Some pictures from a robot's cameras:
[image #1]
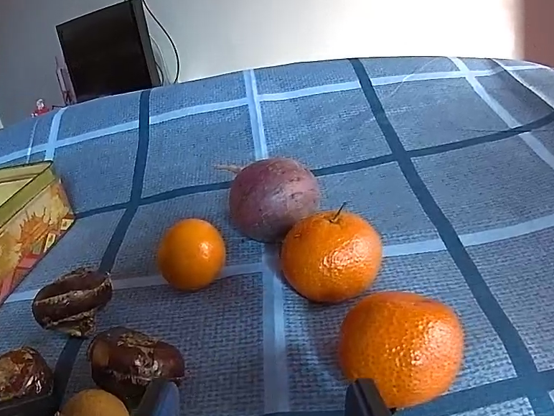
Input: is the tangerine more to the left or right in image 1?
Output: left
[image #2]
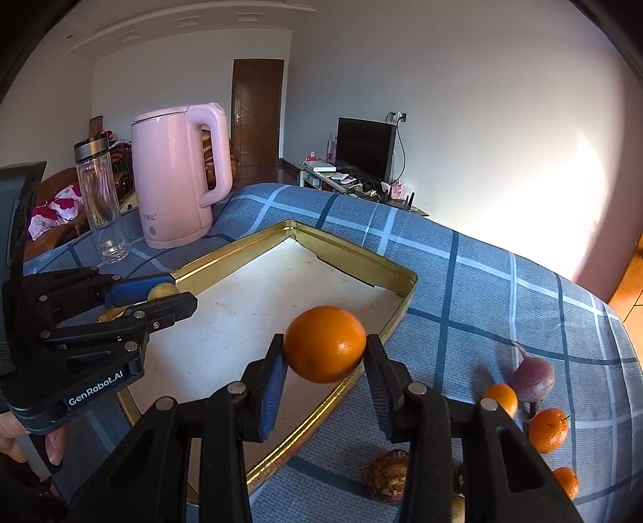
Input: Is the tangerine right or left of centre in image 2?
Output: right
